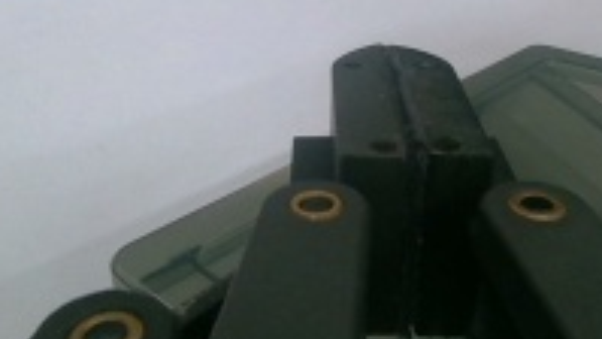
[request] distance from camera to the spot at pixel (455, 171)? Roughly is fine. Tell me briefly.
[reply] 3 inches.
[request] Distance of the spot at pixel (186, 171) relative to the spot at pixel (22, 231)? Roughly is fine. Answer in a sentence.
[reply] They're about 2 inches apart.
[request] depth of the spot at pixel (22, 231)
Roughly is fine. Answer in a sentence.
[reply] It's roughly 8 inches from the lens.
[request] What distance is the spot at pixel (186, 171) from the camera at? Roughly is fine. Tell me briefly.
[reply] 9 inches.
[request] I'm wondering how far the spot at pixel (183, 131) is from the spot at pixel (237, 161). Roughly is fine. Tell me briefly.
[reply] Roughly 1 inch.
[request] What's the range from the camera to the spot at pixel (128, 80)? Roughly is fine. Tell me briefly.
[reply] 10 inches, roughly.
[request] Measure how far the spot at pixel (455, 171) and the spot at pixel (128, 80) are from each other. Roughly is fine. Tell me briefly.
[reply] roughly 8 inches
